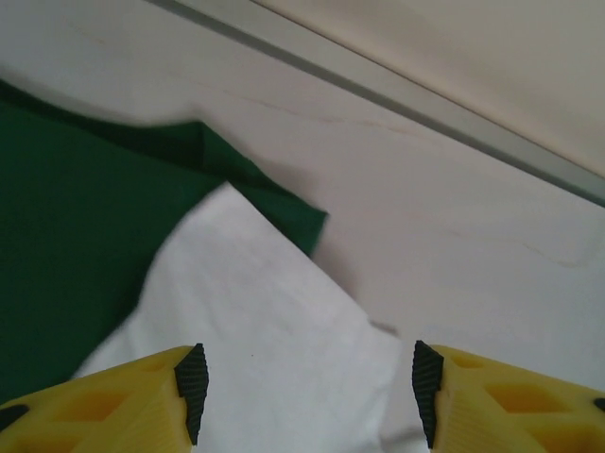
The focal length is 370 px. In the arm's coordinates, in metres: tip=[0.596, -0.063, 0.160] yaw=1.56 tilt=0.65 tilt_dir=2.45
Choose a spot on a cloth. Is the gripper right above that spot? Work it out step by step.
Cloth: at (301, 368)
Spot straight below the gripper: (215, 302)
Offset right in the picture ~ 0.056 m
Offset up in the picture ~ -0.047 m
Picture right, in the arm's axes = (cos(yaw), sin(yaw)) = (cos(1.56), sin(1.56)) = (0.011, 1.000)
Picture up, in the arm's axes = (-sin(yaw), cos(yaw)) = (-1.000, 0.011)
Move = offset right * picture right + offset up * picture up = 0.056 * (0.011, 1.000) + (-0.047) * (-1.000, 0.011) = (0.048, 0.055) m
New position = tip + move = (0.596, -0.063) + (0.048, 0.055) = (0.644, -0.008) m
Length of the move = sqrt(0.048**2 + 0.055**2) = 0.073 m
Lined up (within 0.02 m)? 0.073 >= 0.02, so no
